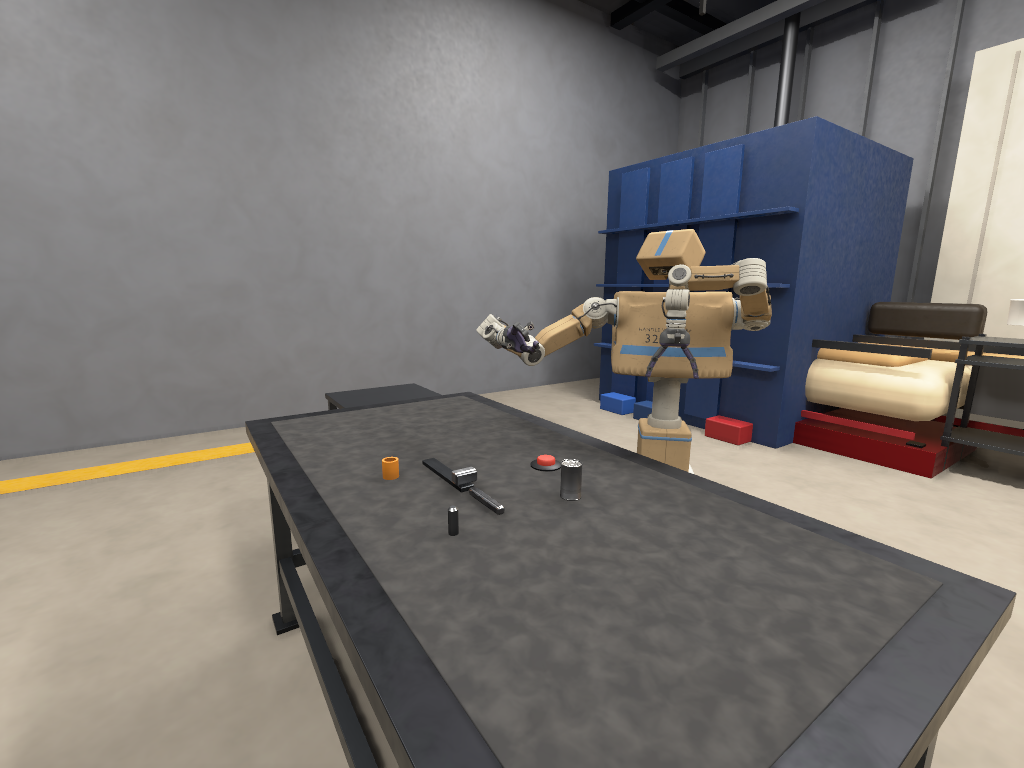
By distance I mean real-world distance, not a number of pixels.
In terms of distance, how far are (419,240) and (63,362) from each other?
3385mm

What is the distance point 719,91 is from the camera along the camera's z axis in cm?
694.4

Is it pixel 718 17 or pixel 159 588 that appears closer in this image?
pixel 159 588

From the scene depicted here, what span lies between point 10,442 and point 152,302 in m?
1.513

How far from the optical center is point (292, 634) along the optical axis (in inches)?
76.22

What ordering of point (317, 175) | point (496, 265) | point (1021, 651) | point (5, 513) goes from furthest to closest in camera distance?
point (496, 265)
point (317, 175)
point (5, 513)
point (1021, 651)

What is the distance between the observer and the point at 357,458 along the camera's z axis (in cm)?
145.3

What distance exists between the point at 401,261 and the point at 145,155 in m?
2.354

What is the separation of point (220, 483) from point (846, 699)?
3.765 meters

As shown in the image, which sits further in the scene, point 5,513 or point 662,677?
point 5,513

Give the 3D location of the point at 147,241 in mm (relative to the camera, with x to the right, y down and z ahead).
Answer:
(-3134, -1225, 4098)

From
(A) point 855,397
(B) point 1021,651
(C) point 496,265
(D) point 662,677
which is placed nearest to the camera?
(D) point 662,677

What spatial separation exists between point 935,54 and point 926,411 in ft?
13.424

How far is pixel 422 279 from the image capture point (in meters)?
5.563

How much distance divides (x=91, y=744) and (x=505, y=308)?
539.2 cm

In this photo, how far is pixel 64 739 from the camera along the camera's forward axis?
148.3cm

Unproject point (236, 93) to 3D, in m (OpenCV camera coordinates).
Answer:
(-2.471, -2.606, 4.274)

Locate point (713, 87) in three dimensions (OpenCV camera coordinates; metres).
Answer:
(2.965, -4.363, 7.012)

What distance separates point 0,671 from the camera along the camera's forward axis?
1741 millimetres

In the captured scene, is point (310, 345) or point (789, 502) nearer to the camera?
point (789, 502)

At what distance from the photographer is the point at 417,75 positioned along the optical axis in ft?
16.866

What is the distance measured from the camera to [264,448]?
5.078 ft

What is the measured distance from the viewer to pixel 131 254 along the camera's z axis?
159.54 inches
